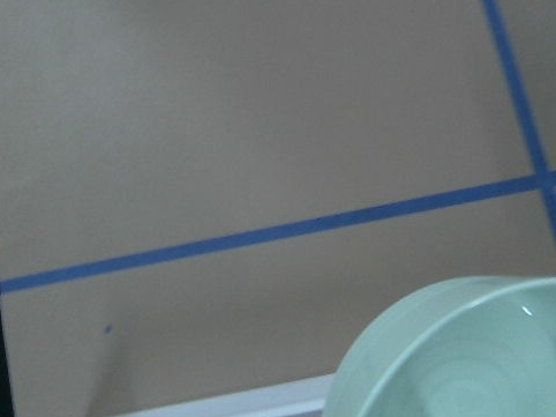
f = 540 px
(1) Next: pixel 24,20 or the mint-green bowl @ 506,378, which is closer to the camera?
Solution: the mint-green bowl @ 506,378
(2) Estimate the camera's range to pixel 5,282.
Solution: around 15.9 inches
(3) Tell me how far into the scene pixel 518,90 sits, measured from the camera.
Solution: around 13.9 inches
(4) What's the length of the vector from pixel 292,173 to the mint-green bowl @ 506,378?
Solution: around 8.1 inches
(5) Could you tell me how far apart pixel 5,282 and pixel 293,142 really are?
Solution: around 9.3 inches
